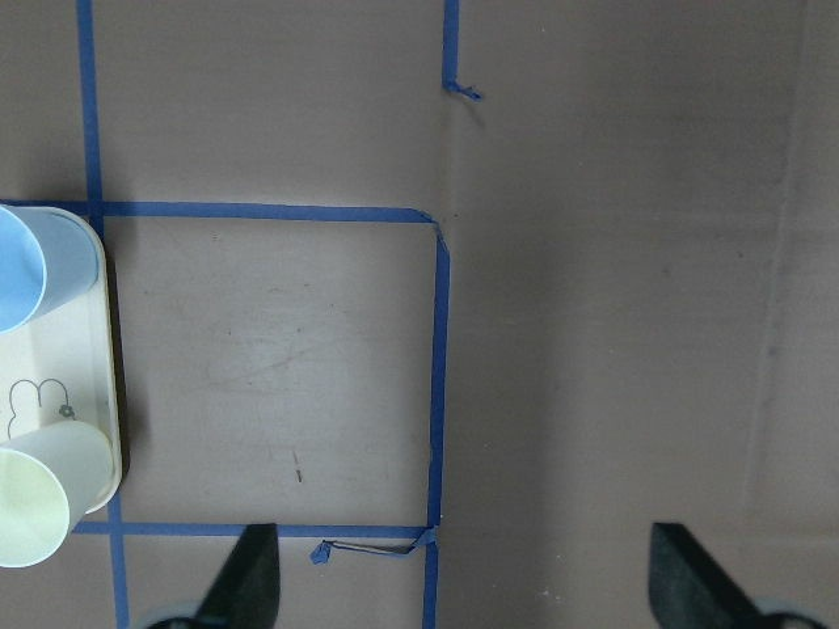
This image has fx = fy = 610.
**Question:** How far ahead of the fingertips is the cup near (57,468), measured along the gripper's pointing direction?
**Answer:** Looks like 7.9 in.

**Question:** Is the cup near (57,468) to the gripper's left or to its right?
**Answer:** Hmm, left.

